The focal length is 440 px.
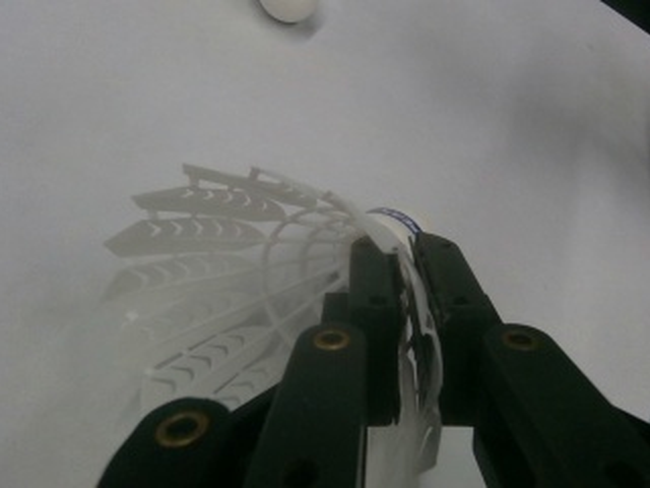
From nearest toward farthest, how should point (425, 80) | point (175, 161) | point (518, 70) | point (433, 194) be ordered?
point (175, 161) → point (433, 194) → point (425, 80) → point (518, 70)

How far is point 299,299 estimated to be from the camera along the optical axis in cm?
11.1

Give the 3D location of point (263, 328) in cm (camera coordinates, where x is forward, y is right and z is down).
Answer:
(10.2, -1.4, 1.9)

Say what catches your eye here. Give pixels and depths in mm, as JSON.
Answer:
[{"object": "shuttlecock", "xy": [263, 275], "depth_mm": 113}]

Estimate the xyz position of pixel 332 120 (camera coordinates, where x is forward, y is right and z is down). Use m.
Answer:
(0.167, 0.003, -0.046)

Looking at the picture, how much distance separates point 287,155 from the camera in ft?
0.499

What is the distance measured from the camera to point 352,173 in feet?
0.514

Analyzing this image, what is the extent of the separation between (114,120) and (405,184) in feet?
0.320

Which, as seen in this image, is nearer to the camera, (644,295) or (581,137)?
(644,295)

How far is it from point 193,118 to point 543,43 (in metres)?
0.218

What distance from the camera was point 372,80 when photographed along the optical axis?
0.615ft

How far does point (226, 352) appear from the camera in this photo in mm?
97

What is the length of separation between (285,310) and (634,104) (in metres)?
0.265

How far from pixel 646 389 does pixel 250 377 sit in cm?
14.1

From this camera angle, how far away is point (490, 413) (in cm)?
7.0

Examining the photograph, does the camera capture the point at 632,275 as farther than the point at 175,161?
Yes

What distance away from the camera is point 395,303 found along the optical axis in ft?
0.269

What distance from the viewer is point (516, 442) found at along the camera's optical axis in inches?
2.22
